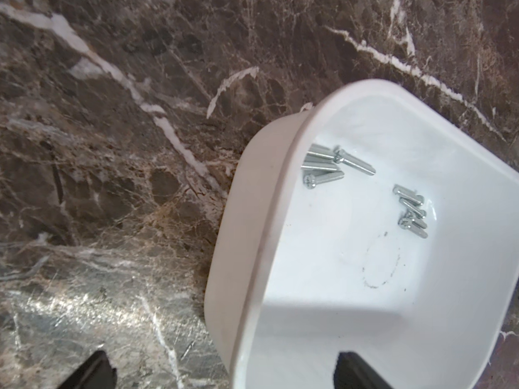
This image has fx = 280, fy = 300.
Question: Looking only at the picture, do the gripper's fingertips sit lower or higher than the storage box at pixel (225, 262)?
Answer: lower

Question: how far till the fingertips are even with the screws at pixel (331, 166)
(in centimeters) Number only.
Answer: 12.1

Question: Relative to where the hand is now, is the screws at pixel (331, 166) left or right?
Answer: right

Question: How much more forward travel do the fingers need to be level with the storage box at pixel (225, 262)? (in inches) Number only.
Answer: 2.1

